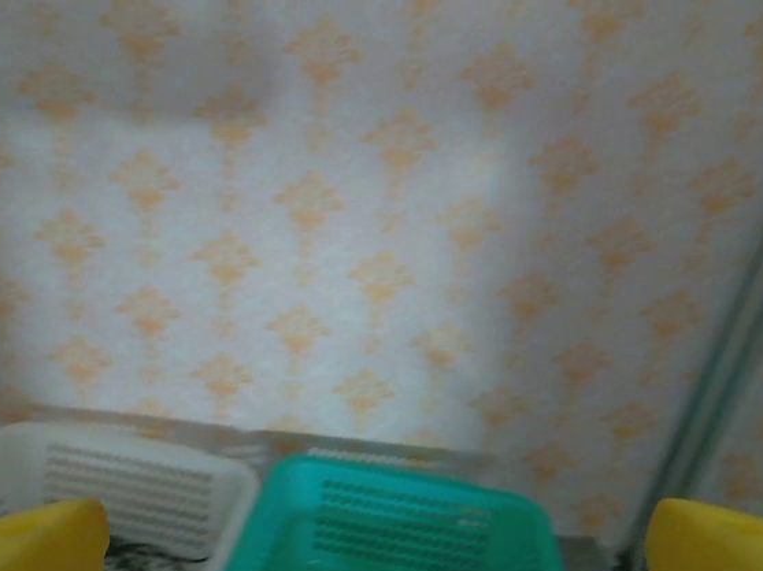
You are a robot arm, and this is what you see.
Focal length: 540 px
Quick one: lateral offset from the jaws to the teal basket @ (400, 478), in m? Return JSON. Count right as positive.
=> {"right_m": 0.02}
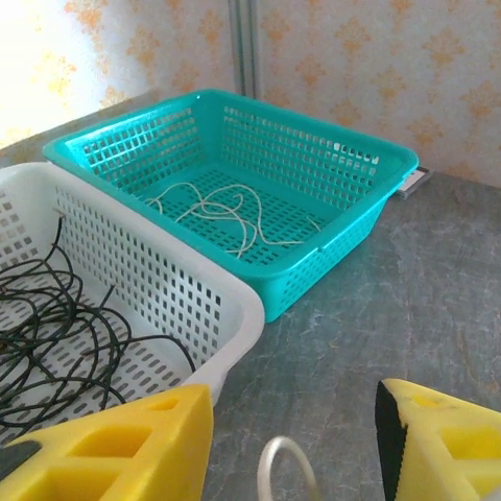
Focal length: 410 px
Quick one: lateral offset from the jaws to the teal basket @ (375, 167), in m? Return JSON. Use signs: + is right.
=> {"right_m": 0.09}
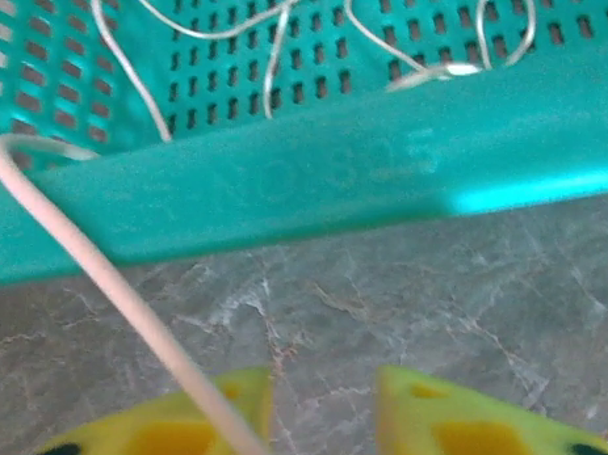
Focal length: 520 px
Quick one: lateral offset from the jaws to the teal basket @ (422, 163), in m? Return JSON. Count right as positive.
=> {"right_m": 0.01}
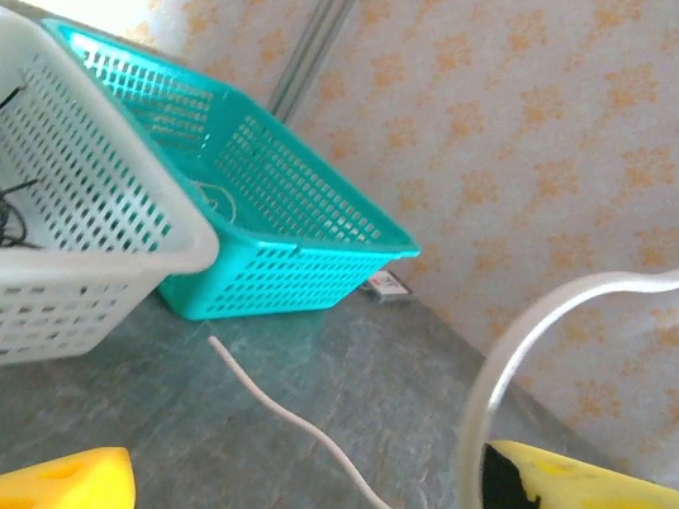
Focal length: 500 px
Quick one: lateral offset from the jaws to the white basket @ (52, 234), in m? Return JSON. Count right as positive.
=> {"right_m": -0.18}
